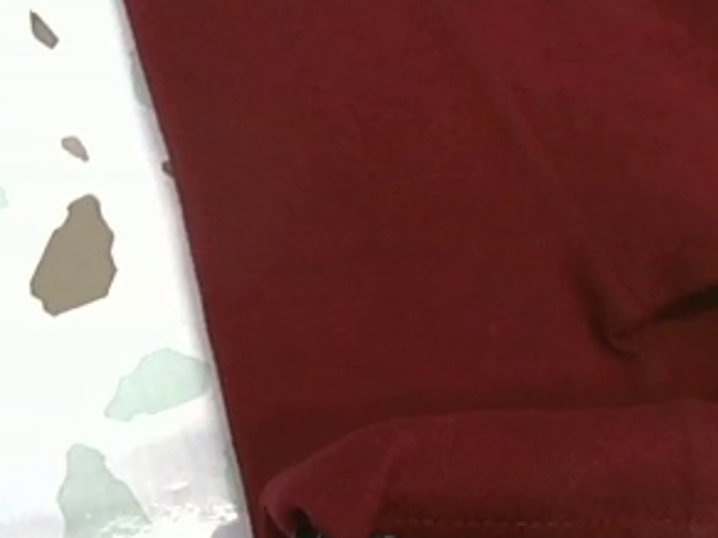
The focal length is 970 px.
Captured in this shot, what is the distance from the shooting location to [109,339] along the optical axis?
0.183 metres

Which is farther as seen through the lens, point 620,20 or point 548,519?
point 620,20

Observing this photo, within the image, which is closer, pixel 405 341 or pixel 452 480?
pixel 452 480

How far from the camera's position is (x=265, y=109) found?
0.677ft

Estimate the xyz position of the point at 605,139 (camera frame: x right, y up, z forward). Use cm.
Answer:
(5.6, 2.9, 22.1)

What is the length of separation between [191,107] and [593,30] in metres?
0.099

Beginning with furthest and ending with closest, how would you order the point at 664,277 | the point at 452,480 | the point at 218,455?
the point at 664,277
the point at 218,455
the point at 452,480

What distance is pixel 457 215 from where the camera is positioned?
0.684 ft

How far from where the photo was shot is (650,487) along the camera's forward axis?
16.6 centimetres

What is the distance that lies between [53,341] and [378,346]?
0.203 ft

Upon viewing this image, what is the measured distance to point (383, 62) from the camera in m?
0.219

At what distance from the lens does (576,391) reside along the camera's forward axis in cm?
20.1

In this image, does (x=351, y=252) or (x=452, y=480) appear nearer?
(x=452, y=480)

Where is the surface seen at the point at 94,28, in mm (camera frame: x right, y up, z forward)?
(-54, 49, 207)

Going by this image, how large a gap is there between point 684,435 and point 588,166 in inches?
2.79

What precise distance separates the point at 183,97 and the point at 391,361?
68 mm

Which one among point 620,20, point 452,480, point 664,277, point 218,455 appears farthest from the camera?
point 620,20

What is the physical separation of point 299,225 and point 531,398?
59 millimetres

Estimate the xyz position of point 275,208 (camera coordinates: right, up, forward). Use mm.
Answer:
(-17, 12, 198)

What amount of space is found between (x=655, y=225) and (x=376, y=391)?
0.241 ft

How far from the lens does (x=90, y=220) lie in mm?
191

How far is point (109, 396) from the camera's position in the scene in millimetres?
179

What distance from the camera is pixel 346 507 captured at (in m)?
0.142
